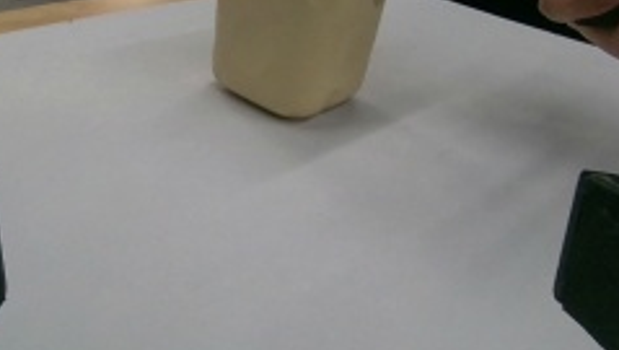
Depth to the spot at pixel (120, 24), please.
44.8 cm
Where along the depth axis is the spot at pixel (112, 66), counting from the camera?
38.2 cm
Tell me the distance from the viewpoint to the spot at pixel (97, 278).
21.7 cm
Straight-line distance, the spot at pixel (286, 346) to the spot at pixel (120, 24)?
33.7 cm
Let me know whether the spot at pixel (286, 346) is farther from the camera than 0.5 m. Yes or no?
no
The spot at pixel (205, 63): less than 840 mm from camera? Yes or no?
yes
